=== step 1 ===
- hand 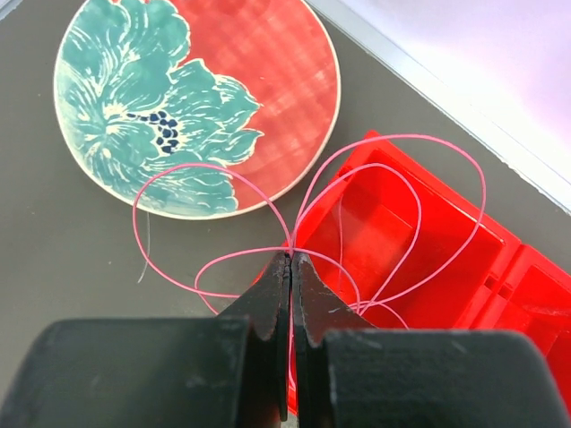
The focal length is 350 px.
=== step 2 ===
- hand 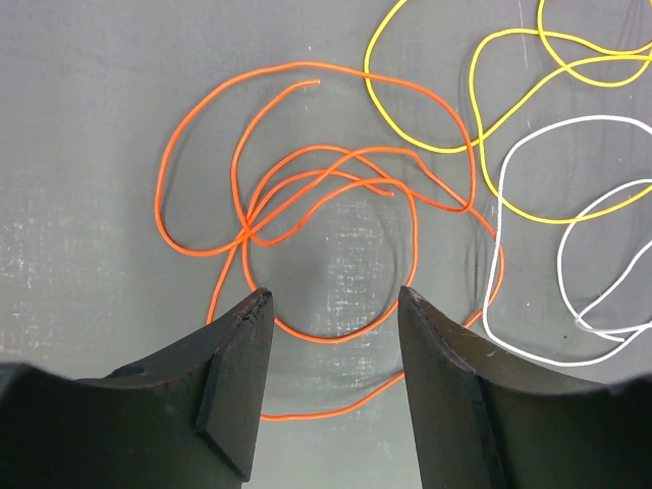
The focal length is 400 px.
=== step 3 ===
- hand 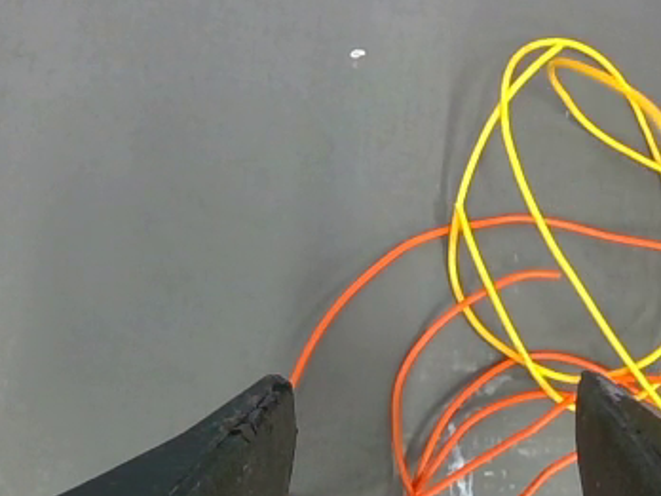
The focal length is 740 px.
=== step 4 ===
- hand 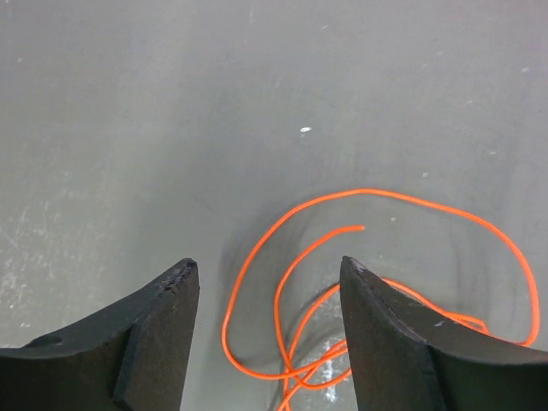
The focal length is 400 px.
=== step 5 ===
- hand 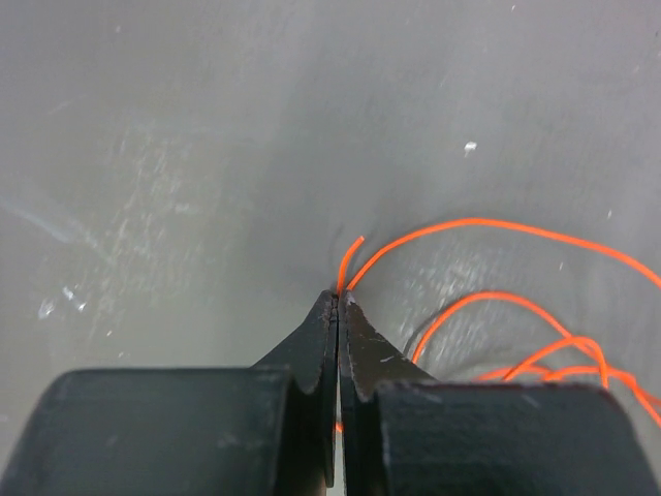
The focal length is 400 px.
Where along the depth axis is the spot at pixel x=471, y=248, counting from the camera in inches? The distance between the lens and the spot at pixel x=471, y=248 is 6.1 in.
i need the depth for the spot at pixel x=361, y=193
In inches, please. In camera coordinates, the spot at pixel x=361, y=193 has a depth of 5.8 in.
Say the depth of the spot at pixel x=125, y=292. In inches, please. The spot at pixel x=125, y=292 appears at a camera distance of 5.7 in.
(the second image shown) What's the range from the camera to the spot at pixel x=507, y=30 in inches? In camera coordinates, the spot at pixel x=507, y=30 has a depth of 8.3 in.
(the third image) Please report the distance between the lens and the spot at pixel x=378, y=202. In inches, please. The spot at pixel x=378, y=202 has a depth from the camera of 7.8 in.
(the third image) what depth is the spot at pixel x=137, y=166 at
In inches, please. The spot at pixel x=137, y=166 has a depth from the camera of 7.5 in.
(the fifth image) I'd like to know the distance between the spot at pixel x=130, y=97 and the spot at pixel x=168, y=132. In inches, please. A straight line from the spot at pixel x=130, y=97 to the spot at pixel x=168, y=132 would be 0.7 in long.
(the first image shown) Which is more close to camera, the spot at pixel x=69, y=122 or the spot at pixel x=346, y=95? Depth-wise, of the spot at pixel x=69, y=122 and the spot at pixel x=346, y=95, the nearer is the spot at pixel x=69, y=122.
